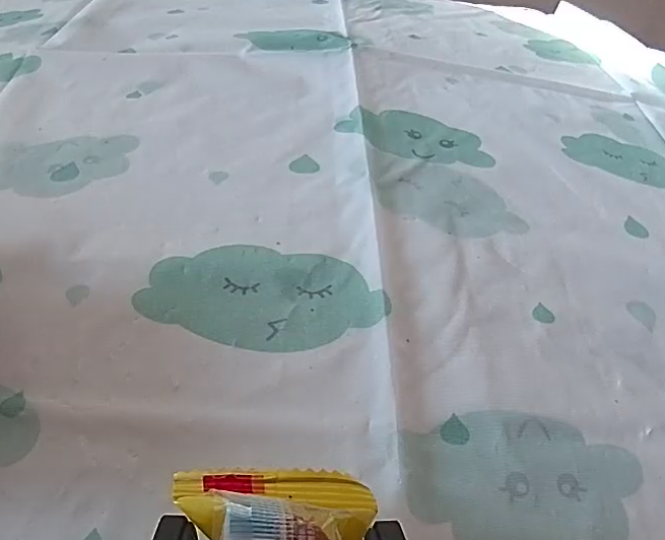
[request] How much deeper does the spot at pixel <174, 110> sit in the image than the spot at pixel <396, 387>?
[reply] 10.8 cm.
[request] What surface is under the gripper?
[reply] A white cloth with green cloud and raindrop prints
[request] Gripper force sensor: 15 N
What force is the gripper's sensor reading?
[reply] 15 N
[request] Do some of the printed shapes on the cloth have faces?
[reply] Yes, some of the printed shapes have simple faces.
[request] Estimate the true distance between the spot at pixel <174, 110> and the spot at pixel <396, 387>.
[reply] 17.1 cm.
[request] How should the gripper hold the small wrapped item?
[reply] Grip it gently so the wrapper doesn't tear and the contents aren't crushed.
